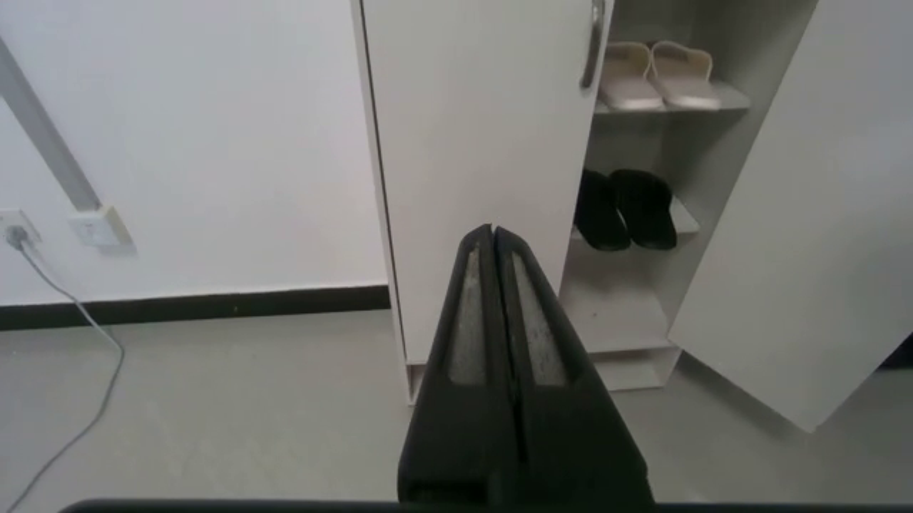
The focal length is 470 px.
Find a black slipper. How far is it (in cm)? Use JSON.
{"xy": [642, 190], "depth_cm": 89.1}
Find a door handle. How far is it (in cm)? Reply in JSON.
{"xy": [597, 22], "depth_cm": 52.4}
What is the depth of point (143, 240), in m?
1.058
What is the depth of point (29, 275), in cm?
109.7
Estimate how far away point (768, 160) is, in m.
0.673
